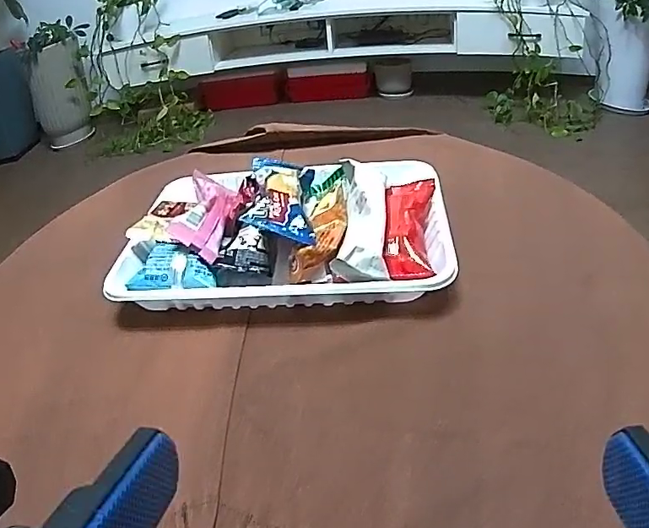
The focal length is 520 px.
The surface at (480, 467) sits twenty-six centimetres from the camera.
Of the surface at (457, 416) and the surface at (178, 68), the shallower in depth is the surface at (457, 416).
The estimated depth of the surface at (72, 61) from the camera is one hundred ninety-four centimetres.
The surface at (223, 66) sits one hundred ninety-eight centimetres from the camera.
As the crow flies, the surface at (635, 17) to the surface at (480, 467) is two hundred two centimetres.
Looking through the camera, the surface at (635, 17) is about one hundred fifty-seven centimetres away.
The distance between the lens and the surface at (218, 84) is two hundred eight centimetres.
